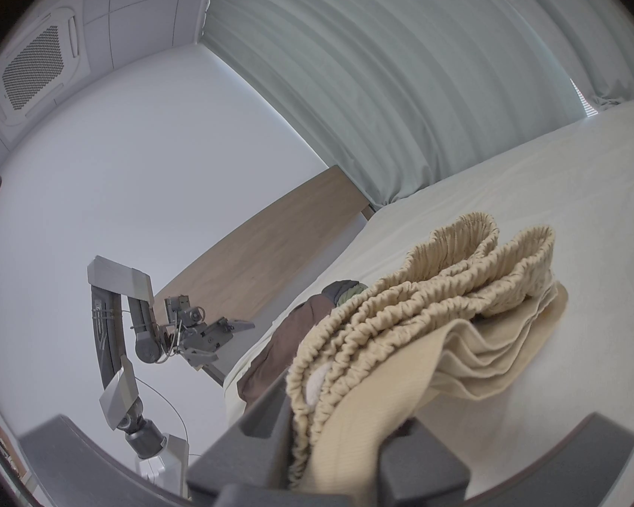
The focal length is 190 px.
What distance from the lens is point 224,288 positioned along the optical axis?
2.887 ft

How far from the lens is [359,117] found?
1050 mm

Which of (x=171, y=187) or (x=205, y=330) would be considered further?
(x=171, y=187)

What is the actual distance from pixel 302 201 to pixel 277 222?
0.223 metres

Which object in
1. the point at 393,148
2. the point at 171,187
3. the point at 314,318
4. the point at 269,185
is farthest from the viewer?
the point at 269,185

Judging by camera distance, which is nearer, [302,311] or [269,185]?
[302,311]

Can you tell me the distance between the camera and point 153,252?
828 mm

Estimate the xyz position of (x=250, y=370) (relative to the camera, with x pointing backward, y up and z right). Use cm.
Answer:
(-49.8, -34.0, -19.9)

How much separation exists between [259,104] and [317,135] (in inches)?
23.51

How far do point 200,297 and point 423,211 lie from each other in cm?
108.1

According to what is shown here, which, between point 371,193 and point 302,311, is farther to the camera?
point 371,193

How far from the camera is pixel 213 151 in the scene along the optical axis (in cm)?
108.8

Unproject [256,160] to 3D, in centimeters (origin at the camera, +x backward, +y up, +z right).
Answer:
(-120.7, 62.2, -40.9)

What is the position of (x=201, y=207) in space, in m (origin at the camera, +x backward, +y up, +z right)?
(-0.992, 0.261, -0.650)

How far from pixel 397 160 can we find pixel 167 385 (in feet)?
5.801

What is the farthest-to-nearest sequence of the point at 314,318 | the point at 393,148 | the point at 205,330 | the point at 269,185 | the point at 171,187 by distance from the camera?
the point at 269,185
the point at 393,148
the point at 171,187
the point at 314,318
the point at 205,330

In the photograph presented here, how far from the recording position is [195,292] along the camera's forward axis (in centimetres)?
82.1

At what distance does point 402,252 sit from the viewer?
23.42 inches

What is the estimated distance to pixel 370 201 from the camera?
4.555ft

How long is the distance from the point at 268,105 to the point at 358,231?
1264 millimetres

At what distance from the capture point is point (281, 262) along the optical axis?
3.392 ft

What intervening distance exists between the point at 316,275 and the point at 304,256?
13.0 cm

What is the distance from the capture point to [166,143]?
96.1 cm
